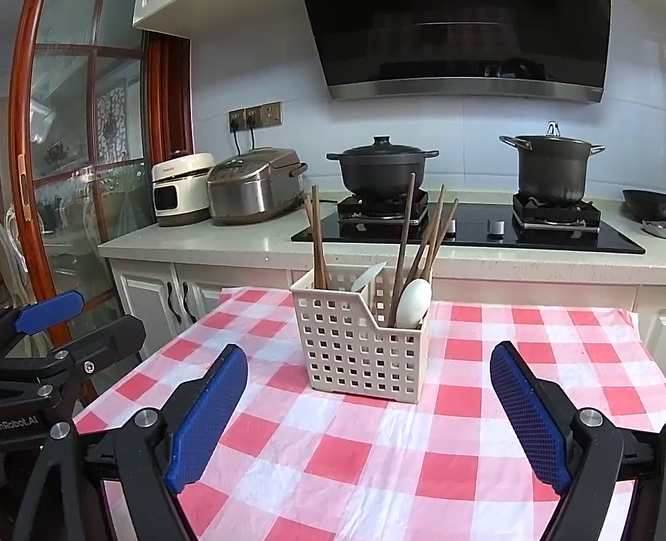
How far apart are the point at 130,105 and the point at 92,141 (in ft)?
0.95

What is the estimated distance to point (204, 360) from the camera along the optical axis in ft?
1.69

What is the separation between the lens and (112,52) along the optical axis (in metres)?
0.98

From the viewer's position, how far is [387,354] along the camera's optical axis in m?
0.36

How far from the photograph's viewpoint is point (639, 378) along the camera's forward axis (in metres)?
0.31

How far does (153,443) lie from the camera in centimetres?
7.1

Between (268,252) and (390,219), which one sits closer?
(268,252)

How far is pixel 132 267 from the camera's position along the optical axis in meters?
0.97

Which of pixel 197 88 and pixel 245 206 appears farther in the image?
pixel 197 88

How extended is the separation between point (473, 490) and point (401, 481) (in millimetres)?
71

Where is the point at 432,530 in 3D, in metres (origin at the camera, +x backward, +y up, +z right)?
(-0.220, -0.225, 0.077)

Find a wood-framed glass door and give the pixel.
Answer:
(75, 126)

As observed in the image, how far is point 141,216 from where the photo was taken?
57.55 inches

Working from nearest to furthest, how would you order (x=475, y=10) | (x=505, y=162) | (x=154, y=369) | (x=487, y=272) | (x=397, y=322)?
1. (x=397, y=322)
2. (x=154, y=369)
3. (x=487, y=272)
4. (x=475, y=10)
5. (x=505, y=162)

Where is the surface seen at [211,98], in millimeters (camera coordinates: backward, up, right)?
(-1309, 751, -561)

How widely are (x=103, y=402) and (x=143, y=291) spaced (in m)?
0.66

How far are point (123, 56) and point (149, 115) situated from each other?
32.0cm

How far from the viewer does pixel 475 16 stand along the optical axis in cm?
68.7
